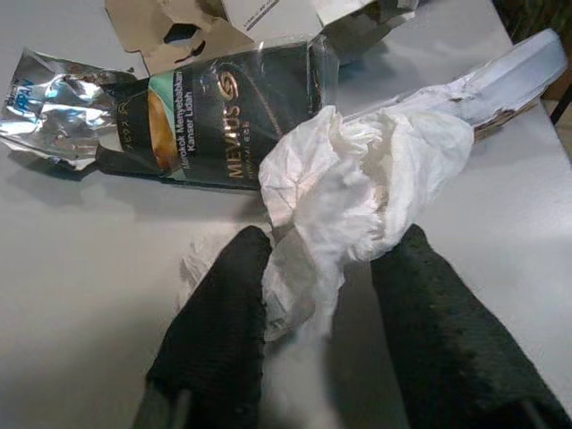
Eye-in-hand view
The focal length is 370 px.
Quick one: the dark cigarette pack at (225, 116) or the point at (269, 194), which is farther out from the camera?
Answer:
dark cigarette pack at (225, 116)
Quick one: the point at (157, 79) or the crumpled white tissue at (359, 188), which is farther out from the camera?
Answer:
point at (157, 79)
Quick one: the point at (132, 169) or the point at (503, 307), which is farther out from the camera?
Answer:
point at (132, 169)
